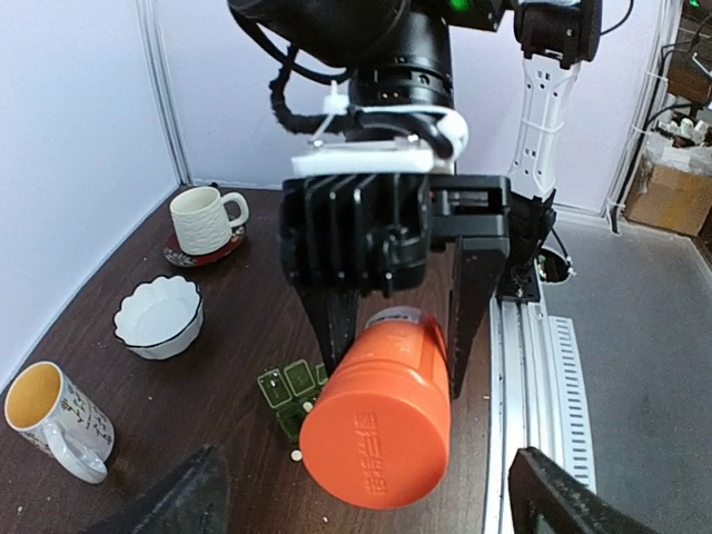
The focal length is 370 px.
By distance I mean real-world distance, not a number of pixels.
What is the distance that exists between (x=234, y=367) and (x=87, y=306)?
0.330m

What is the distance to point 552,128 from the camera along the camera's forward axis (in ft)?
1.289

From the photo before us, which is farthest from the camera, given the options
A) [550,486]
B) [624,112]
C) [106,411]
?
[624,112]

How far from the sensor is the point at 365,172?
0.088 m

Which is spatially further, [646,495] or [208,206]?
[208,206]

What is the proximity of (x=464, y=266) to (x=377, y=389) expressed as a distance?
63 mm

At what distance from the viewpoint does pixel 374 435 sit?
0.374 feet

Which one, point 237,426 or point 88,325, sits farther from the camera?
point 88,325

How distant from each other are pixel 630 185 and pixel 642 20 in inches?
13.27

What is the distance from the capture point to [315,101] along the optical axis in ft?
2.264

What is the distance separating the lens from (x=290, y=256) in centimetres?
8.4

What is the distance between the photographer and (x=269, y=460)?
362 mm

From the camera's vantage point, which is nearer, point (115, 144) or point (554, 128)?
point (554, 128)

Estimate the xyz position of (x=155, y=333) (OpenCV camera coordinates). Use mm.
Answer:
(-302, 79, 477)

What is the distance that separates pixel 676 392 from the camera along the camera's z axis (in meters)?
0.387

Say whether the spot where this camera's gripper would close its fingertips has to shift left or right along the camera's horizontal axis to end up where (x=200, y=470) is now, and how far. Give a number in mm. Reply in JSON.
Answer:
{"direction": "left", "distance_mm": 42}

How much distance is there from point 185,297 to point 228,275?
8.9cm

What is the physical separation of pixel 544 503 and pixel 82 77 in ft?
2.735

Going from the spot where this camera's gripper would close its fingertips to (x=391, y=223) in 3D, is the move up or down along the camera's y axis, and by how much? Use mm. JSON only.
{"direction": "up", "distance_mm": 65}

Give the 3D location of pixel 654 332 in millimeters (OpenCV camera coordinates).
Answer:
(457, 85, 469)

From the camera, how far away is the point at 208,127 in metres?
0.778

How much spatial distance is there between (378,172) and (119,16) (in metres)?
0.849

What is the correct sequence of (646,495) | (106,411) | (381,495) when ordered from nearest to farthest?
(381,495)
(646,495)
(106,411)

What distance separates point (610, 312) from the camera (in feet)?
1.657

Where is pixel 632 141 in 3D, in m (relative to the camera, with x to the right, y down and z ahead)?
(0.525, -0.269, 0.577)

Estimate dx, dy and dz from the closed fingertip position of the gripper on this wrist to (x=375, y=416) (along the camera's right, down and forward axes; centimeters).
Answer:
(0.2, -1.0, 1.9)

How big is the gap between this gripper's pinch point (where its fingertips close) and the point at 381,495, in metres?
0.037
